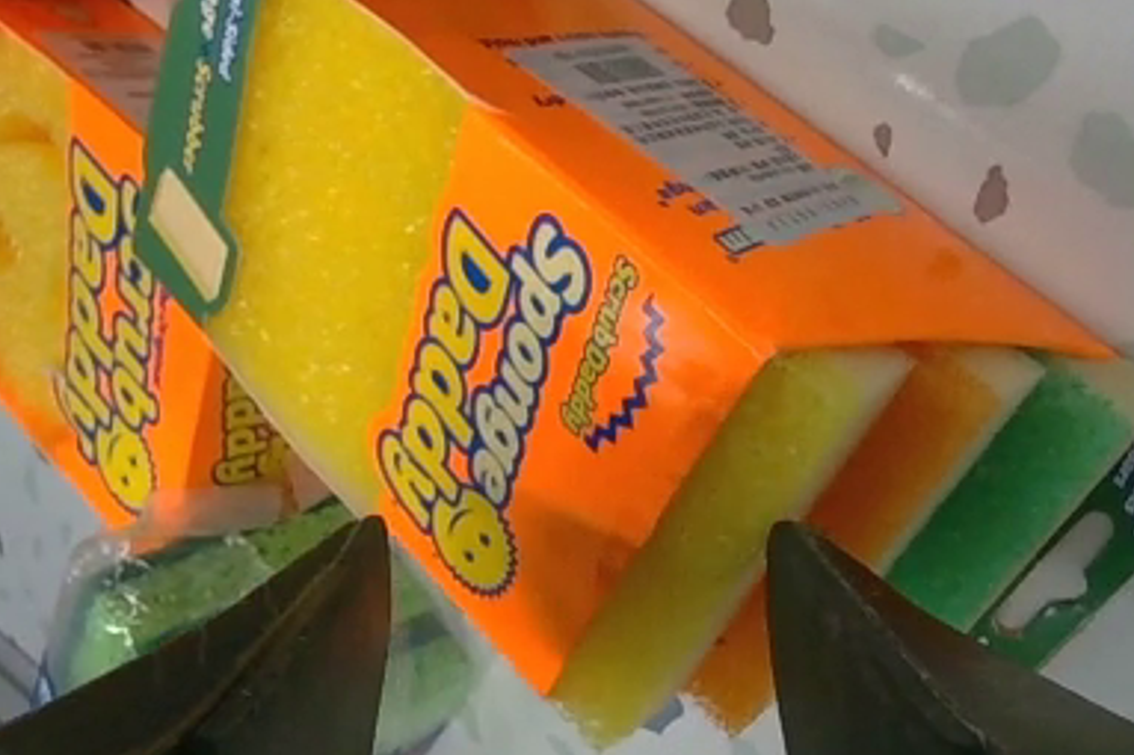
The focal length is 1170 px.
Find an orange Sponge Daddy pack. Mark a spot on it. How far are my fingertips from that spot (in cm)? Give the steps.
Where the fingertips would meet: at (575, 552), depth ~ 14.9 cm
Orange Sponge Daddy pack: at (534, 273), depth ~ 14.9 cm
Forward = object depth - fingertip depth = 14.9 - 14.9 = 0.0 cm
Right of the fingertips ~ -0.5 cm
Down from the fingertips ~ -3.5 cm
Total distance = sqrt(forward**2 + right**2 + down**2) = sqrt(0.0**2 + (-0.5)**2 + (-3.5)**2) = 3.5 cm
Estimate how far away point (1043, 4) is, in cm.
16.6
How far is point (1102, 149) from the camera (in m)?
0.17
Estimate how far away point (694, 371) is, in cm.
13.7
